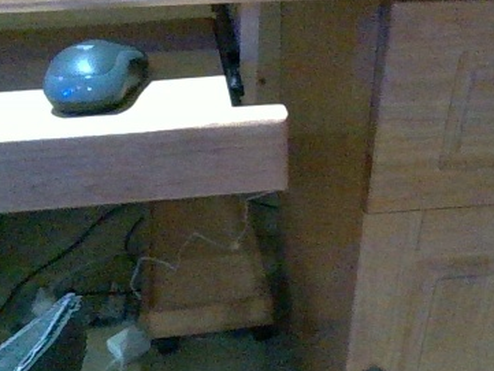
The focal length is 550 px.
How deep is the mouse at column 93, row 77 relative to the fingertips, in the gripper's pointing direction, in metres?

0.237 metres.

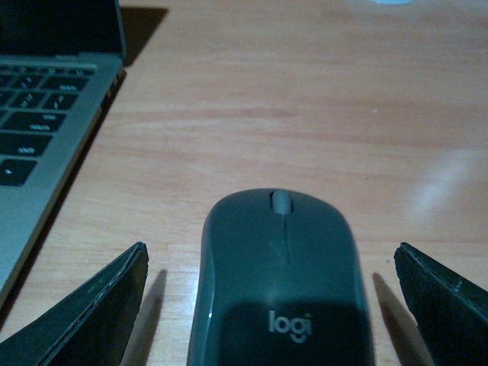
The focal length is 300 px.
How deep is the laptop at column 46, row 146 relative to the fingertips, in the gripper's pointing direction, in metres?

0.062 metres.

